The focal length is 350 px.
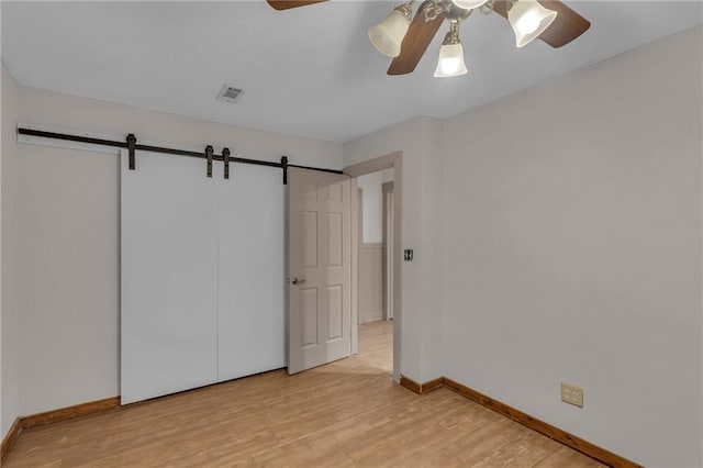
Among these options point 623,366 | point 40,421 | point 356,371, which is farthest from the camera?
point 356,371

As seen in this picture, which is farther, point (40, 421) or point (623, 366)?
point (40, 421)

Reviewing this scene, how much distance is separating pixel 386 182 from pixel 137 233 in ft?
12.2

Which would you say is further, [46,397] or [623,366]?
[46,397]

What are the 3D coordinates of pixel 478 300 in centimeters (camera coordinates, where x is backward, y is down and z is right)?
(-280, 53, 102)

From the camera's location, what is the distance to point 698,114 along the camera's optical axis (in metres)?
1.73

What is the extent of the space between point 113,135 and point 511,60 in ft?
9.36

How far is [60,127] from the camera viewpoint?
2.47 metres

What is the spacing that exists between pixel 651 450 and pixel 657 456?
0.03 metres

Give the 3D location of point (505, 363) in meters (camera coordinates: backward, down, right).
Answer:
(-2.60, 0.96, 1.15)

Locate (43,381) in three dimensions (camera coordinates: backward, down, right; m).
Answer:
(-2.43, 1.03, -2.15)

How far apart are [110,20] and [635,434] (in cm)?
347

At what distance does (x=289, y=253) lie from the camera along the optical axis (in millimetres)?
3361

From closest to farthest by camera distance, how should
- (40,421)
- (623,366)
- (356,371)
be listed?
(623,366)
(40,421)
(356,371)

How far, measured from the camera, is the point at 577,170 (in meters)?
2.20

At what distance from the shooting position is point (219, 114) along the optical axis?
2.97 meters

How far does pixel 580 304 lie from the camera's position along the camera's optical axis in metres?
2.18

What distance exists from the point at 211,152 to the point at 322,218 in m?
1.21

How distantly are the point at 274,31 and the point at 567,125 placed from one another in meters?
1.87

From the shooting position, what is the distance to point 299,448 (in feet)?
7.16

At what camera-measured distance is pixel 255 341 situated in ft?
10.9

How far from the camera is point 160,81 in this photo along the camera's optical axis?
2.34m
